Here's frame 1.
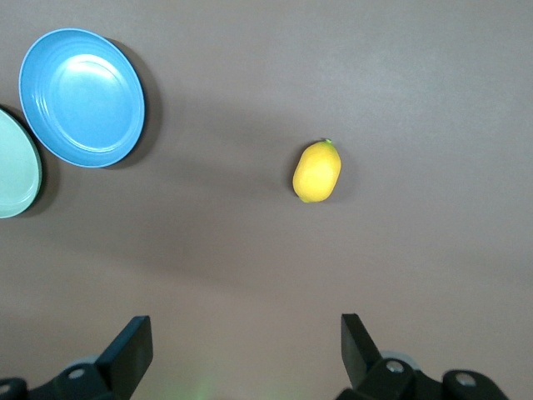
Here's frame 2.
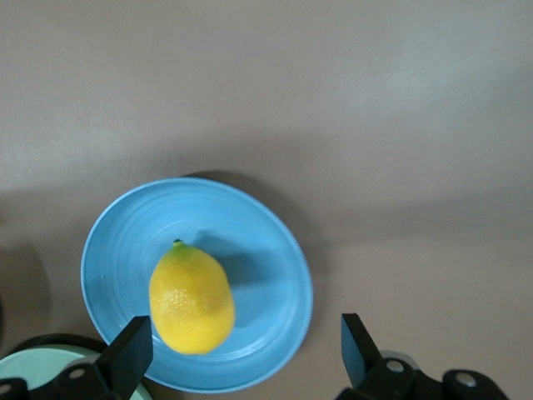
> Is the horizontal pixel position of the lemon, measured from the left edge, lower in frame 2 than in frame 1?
Yes
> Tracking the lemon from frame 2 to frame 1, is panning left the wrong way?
Yes
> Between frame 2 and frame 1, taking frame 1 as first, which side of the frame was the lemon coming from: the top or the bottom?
The top
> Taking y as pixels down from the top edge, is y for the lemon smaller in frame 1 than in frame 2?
Yes
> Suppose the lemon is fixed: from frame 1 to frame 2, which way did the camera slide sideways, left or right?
Right
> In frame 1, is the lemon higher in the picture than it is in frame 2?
Yes
